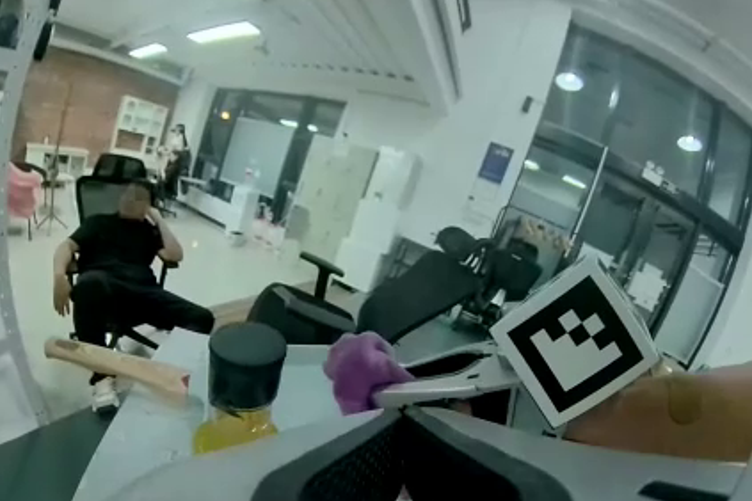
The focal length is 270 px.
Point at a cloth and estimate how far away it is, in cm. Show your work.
Location: (361, 366)
Opposite edges: (338, 340), (376, 394)
Span in pixels = √((376 − 338)² + (394 − 340)²) = 66 px
Actual span ≈ 5.5 cm
Depth = focal length × actual span / span in pixels = 270 × 5.5 / 66 = 22.5 cm
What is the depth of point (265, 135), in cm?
397.2
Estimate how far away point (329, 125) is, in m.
3.705
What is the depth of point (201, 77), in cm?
371.0
